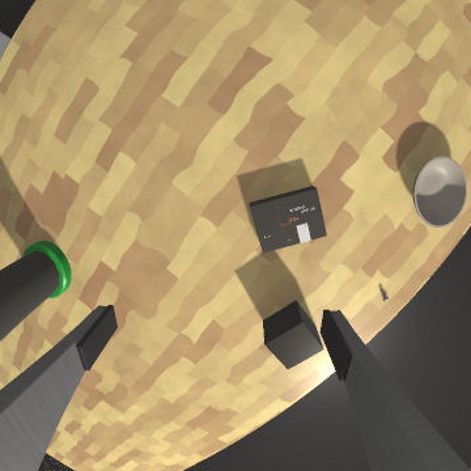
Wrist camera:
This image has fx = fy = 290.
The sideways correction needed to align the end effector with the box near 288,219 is 6.4cm to the right.
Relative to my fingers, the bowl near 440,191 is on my right.
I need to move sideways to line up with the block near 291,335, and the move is 7.3cm to the right.
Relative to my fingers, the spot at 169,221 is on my left.
